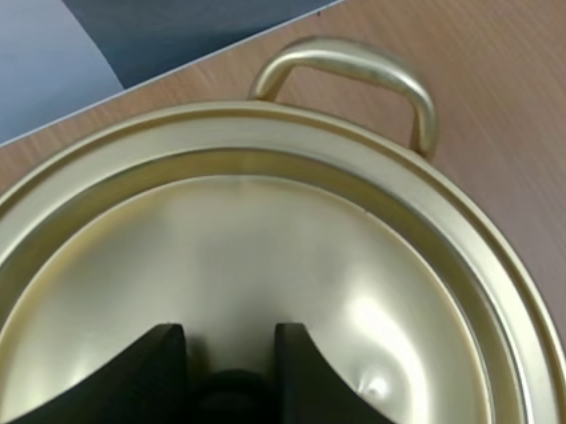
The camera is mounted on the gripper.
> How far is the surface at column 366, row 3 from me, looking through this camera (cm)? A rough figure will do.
about 24 cm
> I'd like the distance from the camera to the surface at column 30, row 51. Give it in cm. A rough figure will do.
about 21 cm
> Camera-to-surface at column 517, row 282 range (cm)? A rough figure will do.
about 13 cm
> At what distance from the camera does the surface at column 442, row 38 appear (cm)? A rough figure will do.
about 24 cm
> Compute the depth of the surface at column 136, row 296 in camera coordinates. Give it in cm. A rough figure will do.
about 14 cm
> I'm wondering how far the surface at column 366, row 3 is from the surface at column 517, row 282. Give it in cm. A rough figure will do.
about 16 cm
